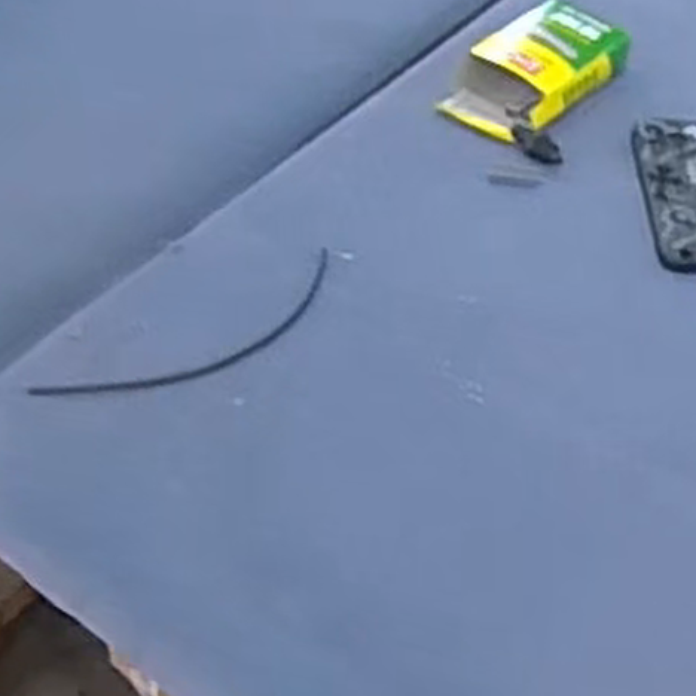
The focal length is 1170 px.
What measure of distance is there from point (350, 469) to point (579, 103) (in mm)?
387

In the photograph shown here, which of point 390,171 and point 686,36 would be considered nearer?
point 390,171

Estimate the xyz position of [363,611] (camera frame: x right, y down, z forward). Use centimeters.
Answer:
(0.8, 13.8, 60.8)

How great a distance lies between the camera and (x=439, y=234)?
81.0 centimetres

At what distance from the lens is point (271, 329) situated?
0.749 m

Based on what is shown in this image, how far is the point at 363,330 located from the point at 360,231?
95mm

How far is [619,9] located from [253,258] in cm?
43.3

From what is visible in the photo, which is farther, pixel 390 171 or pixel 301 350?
pixel 390 171

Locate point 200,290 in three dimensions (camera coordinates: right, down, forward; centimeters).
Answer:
(-9.6, -3.7, 76.2)

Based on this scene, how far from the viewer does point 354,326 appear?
747mm

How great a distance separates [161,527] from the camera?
634 millimetres

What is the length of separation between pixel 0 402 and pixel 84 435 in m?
0.062

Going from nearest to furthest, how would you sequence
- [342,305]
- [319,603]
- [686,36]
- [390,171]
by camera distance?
[319,603] → [342,305] → [390,171] → [686,36]

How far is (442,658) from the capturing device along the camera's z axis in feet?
1.950

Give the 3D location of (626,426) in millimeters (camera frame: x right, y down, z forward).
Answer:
(158, 45, 673)

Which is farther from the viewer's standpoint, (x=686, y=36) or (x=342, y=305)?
(x=686, y=36)

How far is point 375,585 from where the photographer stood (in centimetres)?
61.7

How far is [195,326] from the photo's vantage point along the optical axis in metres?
0.744

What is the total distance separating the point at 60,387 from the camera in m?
0.711

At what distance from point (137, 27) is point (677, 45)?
0.440 m

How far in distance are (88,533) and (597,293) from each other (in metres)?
0.355

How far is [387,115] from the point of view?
0.907 meters

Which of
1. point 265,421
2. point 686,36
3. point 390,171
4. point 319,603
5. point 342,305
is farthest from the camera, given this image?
point 686,36
